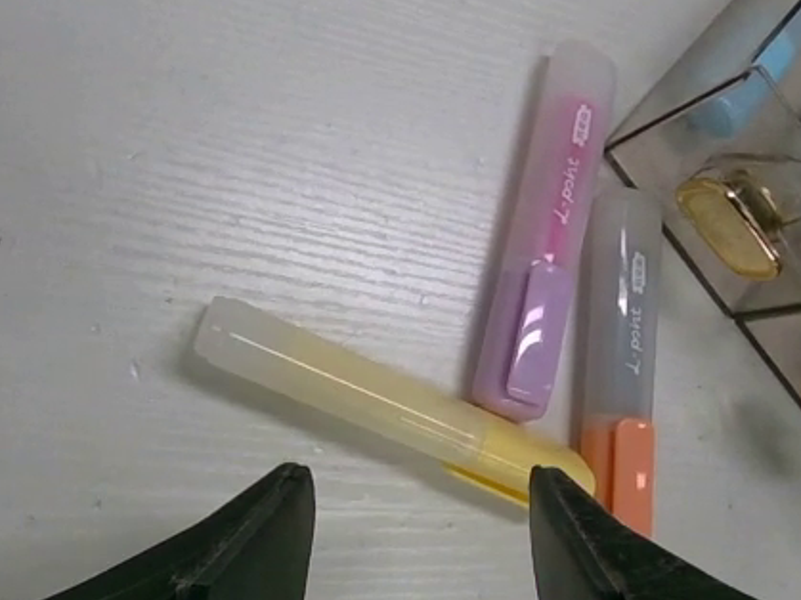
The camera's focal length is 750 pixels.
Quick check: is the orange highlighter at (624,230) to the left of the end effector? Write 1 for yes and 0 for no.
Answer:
0
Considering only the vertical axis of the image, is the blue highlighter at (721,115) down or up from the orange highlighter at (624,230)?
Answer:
up
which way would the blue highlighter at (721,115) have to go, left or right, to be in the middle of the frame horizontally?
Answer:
left
